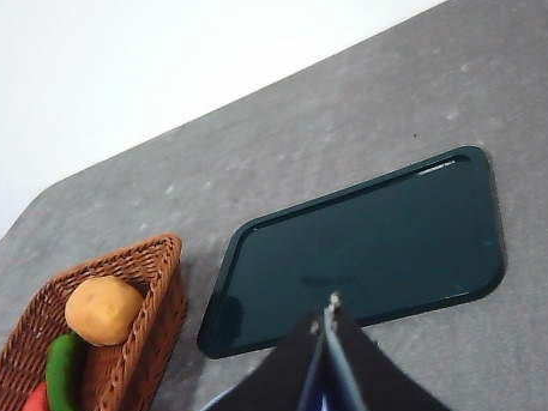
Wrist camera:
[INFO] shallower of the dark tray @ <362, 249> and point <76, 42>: the dark tray @ <362, 249>
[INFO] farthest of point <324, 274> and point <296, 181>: point <296, 181>
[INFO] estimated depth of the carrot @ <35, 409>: 48.6cm
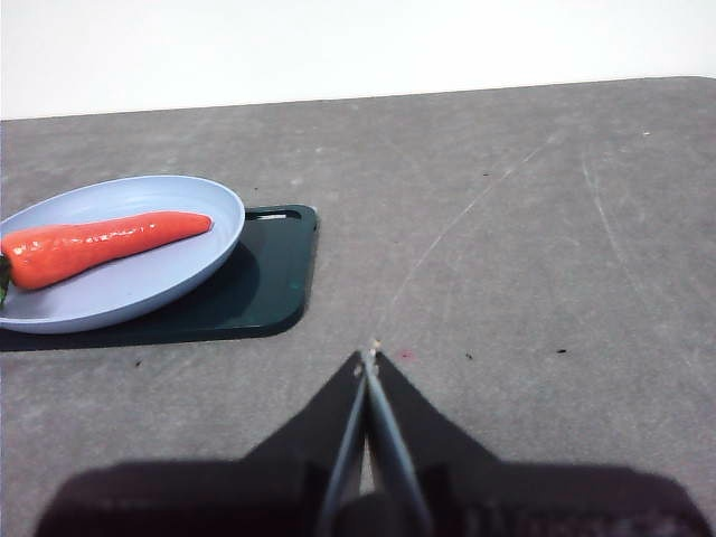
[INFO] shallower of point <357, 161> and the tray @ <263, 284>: the tray @ <263, 284>
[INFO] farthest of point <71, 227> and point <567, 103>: point <567, 103>
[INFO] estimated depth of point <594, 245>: 37.6cm
